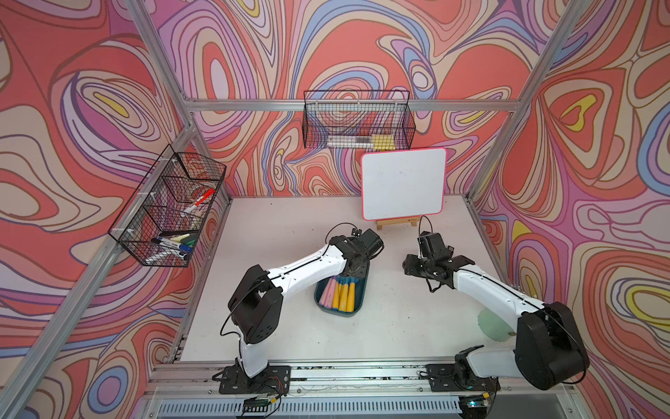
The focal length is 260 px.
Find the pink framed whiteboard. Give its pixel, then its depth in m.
(403, 183), 1.026 m
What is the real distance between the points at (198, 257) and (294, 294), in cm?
70.2
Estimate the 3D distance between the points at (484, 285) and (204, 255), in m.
1.018
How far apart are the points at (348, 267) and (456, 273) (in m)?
0.255
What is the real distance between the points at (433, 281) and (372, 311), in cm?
26.2
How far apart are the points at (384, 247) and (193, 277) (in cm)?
76.0
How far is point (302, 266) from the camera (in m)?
0.526
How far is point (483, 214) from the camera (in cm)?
118.6
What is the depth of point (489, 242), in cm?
112.1
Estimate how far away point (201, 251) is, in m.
1.057
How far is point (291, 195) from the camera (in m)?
1.259
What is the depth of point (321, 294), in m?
0.869
